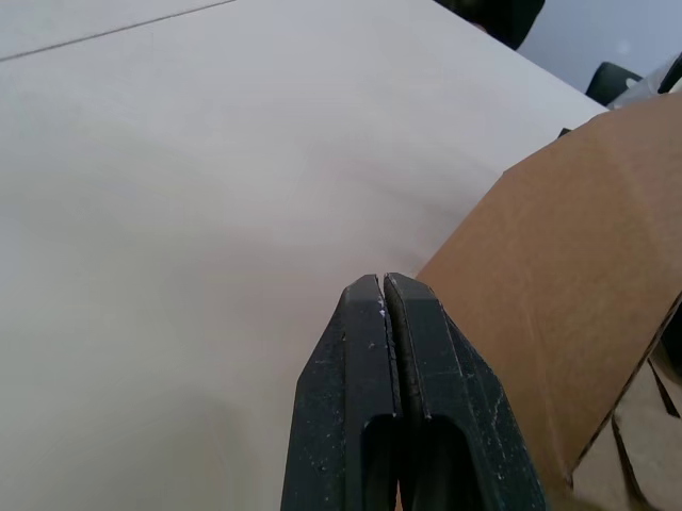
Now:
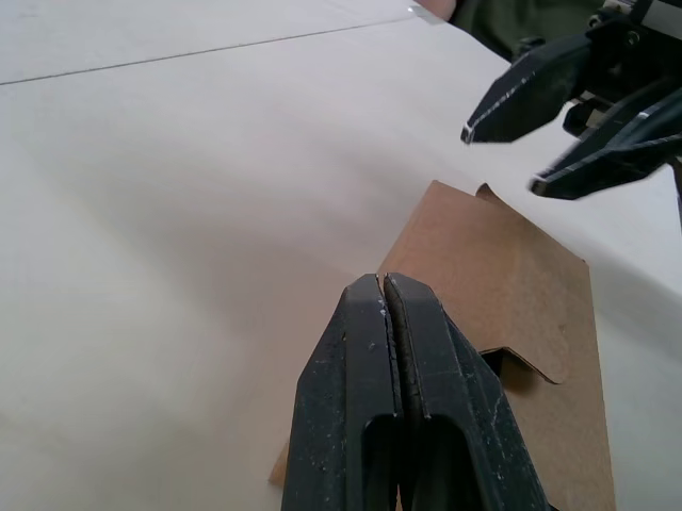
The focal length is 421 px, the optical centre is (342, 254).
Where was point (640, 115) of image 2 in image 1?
out of view
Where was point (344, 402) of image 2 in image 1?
on the gripper
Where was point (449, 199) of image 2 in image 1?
[497, 214]
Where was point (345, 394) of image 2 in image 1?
on the gripper
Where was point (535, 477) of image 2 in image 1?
on the gripper
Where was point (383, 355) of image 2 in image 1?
on the gripper
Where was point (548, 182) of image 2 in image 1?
moved
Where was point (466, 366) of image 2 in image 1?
on the gripper
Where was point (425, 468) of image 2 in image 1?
on the gripper
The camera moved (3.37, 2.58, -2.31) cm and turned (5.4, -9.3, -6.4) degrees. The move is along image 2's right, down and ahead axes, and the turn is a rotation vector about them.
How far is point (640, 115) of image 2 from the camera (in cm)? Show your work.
Same point in image 1: out of view, so can't triangulate
Depth by eye ≈ 11.8 cm
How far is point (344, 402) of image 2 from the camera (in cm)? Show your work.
Same point in image 1: it moves with the camera, so can't triangulate
Depth by eye ≈ 5.9 cm
